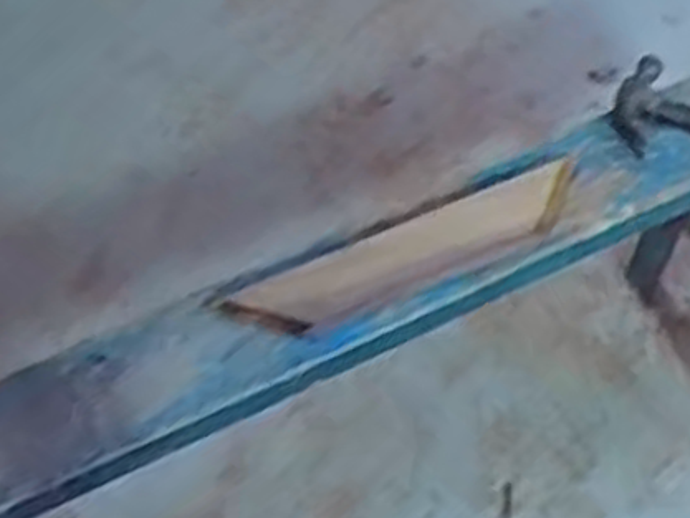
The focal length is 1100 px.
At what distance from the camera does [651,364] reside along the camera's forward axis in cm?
159.2

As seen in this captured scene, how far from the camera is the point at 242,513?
61.43 inches

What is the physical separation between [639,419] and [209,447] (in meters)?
0.60

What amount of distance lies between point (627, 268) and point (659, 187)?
51.2 cm

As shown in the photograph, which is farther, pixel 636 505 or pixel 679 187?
pixel 636 505

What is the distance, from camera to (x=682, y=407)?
1.54m

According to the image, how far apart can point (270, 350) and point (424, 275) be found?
0.17m

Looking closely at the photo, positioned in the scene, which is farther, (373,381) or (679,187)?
(373,381)

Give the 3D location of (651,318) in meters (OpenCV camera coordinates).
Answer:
(0.470, 0.091, 1.655)

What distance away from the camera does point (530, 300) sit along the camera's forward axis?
1.64 m

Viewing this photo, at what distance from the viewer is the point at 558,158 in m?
1.19

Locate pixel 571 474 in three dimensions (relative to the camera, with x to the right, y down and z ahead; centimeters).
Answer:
(31.3, 29.9, 149.9)

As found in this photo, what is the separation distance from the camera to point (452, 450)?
5.123 feet

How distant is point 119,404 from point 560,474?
0.66 meters

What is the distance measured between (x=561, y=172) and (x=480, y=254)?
139 mm

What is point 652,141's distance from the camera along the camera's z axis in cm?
117.9

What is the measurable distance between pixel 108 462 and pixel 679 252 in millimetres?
898

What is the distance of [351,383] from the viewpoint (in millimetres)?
1610

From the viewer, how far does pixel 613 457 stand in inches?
59.22

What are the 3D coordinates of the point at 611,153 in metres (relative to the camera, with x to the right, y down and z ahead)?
(0.289, -0.116, 1.178)
